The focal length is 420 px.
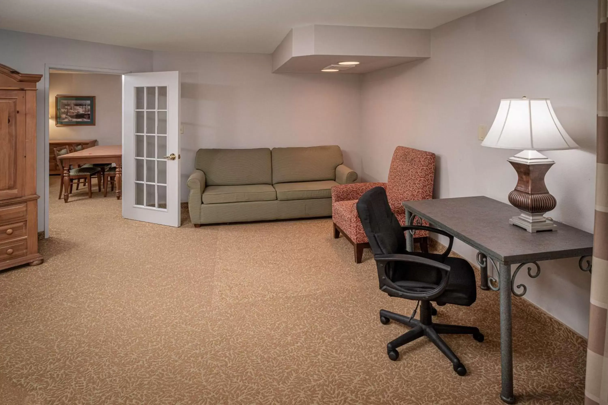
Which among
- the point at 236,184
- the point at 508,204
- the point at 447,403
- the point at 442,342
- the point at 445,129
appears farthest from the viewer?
the point at 236,184

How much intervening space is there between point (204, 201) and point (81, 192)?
335 centimetres

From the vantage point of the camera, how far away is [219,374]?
2230 mm

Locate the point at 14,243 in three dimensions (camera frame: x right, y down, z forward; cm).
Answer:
(-248, 35, 363)

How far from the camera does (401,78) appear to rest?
471cm

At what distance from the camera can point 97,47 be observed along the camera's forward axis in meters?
4.88

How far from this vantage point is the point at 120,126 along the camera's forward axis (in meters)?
8.83

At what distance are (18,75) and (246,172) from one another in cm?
270

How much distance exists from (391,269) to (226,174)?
11.9 ft

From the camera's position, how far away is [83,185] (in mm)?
7734

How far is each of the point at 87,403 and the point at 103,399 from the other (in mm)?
71

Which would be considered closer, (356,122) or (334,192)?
(334,192)

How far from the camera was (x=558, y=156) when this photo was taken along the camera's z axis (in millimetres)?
2555

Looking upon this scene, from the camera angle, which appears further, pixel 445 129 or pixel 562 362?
pixel 445 129

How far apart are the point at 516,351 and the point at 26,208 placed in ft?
12.9

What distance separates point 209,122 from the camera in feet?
19.0

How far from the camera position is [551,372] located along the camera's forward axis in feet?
7.27

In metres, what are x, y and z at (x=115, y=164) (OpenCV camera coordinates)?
(-3.28, -0.67, 7.41)

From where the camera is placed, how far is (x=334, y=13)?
11.5 feet

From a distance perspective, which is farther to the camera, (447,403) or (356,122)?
(356,122)

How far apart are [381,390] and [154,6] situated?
3.13m

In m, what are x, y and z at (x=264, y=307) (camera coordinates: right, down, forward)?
(-0.28, 0.74, 3.01)

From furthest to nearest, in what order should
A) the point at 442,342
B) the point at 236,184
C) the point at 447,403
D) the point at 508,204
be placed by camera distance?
the point at 236,184 → the point at 508,204 → the point at 442,342 → the point at 447,403
